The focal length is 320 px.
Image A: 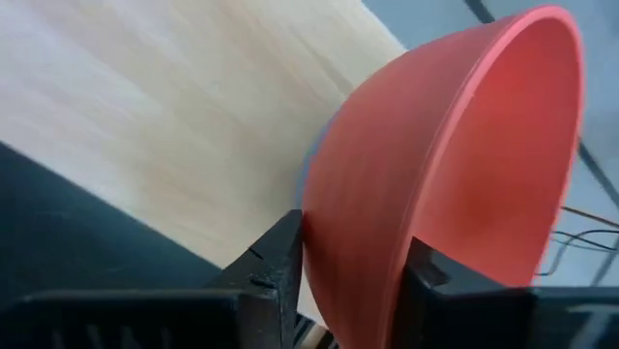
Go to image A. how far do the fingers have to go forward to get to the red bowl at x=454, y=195 about 2.5 in
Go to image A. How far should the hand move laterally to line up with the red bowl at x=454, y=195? 2.8 in to the right
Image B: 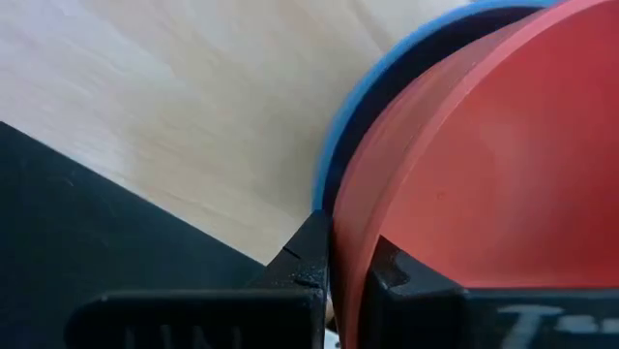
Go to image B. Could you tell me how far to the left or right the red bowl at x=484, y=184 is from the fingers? 2.5 in to the right
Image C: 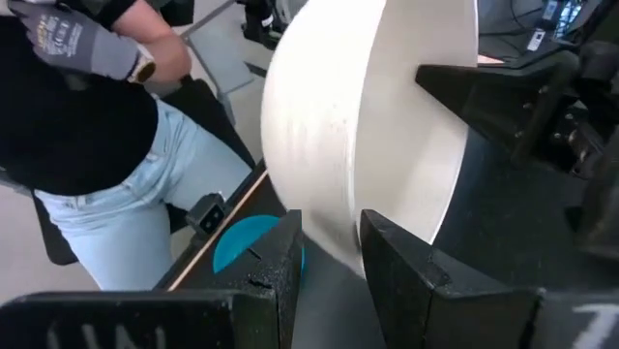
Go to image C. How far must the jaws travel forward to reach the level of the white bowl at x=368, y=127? about 4.2 in
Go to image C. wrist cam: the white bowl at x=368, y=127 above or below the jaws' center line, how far 0.5 in up
